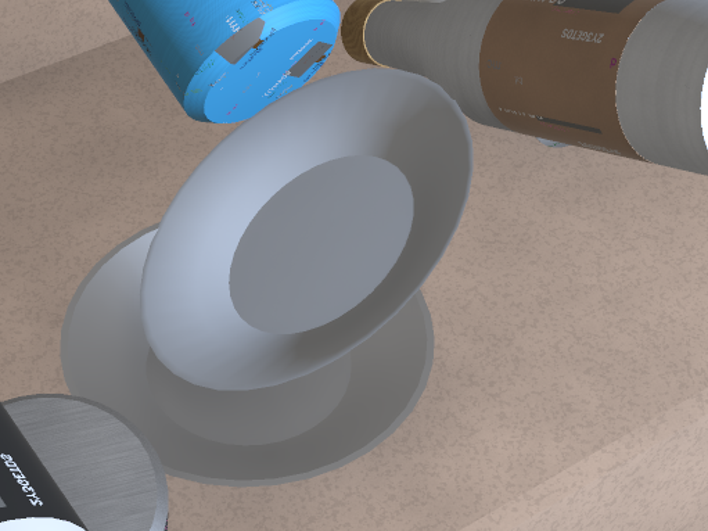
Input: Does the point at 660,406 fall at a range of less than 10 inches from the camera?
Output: No
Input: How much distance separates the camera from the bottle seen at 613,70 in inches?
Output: 22.3 inches
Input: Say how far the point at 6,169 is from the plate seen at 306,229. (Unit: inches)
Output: 6.4 inches
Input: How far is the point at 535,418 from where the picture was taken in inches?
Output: 26.3 inches
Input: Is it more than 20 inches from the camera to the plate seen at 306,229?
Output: Yes
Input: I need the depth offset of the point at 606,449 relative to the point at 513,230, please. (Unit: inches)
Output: -9.0 inches
